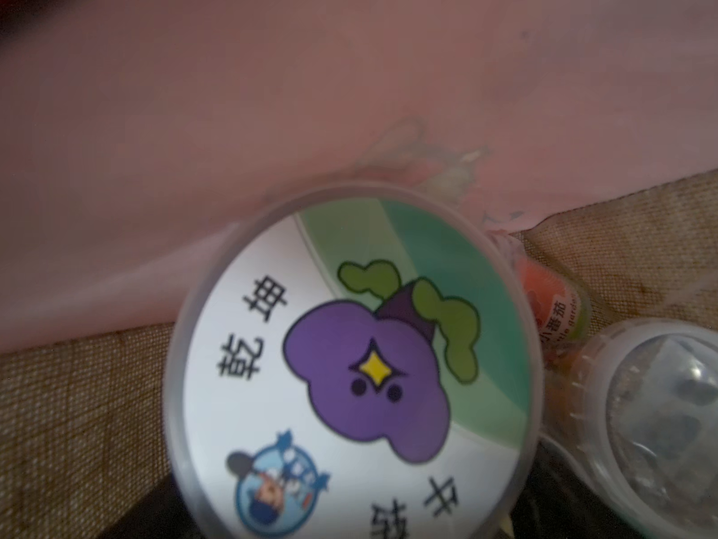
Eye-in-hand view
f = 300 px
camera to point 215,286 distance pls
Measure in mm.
64mm
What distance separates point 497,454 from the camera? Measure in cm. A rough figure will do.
6cm
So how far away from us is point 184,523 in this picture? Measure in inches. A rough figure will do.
3in
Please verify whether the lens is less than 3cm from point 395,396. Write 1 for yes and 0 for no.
0
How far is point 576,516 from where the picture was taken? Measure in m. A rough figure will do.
0.06m
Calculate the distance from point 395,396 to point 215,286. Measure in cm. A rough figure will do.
4cm
